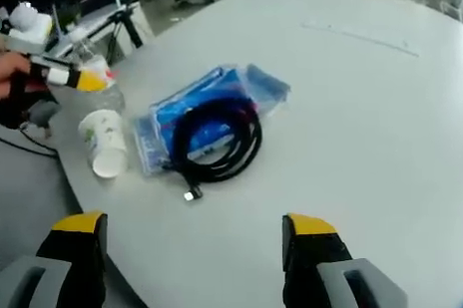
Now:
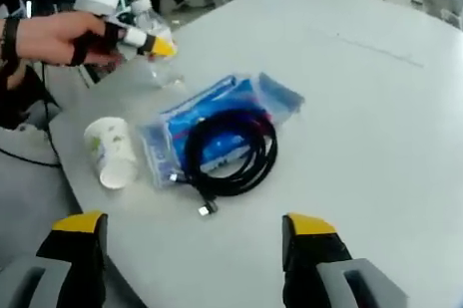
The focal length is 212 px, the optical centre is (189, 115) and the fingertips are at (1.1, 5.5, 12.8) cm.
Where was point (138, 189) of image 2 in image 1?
[129, 178]
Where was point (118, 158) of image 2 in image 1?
[110, 147]
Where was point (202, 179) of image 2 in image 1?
[187, 166]
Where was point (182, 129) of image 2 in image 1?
[170, 119]
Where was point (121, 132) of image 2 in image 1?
[113, 123]
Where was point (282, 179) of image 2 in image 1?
[268, 166]
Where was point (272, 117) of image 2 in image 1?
[258, 105]
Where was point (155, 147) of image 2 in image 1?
[145, 137]
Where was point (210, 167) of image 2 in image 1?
[196, 155]
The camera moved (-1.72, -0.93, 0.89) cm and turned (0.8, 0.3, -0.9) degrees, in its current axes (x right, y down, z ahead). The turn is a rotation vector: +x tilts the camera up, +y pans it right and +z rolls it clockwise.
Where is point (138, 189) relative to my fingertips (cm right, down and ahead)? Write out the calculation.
In image 1: (129, 178)
Lens distortion: too large to triangulate
Depth by eye ≈ 25.2 cm
Right of the camera ≈ -6.5 cm
Down from the camera ≈ 9.5 cm
From the fingertips = (right, down, depth) - fingertips = (-6.5, 9.5, 25.2) - (1.1, 5.5, 12.8) = (-7.6, 4.0, 12.4) cm
Would closing now pinch that exact spot? no
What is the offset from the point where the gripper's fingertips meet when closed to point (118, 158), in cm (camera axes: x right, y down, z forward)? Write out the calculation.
In image 1: (110, 147)
Lens distortion: too large to triangulate
Depth by eye ≈ 23.7 cm
Right of the camera ≈ -8.4 cm
Down from the camera ≈ 5.1 cm
From the fingertips = (right, down, depth) - fingertips = (-8.4, 5.1, 23.7) - (1.1, 5.5, 12.8) = (-9.5, -0.4, 10.9) cm
Would closing now pinch that exact spot? no
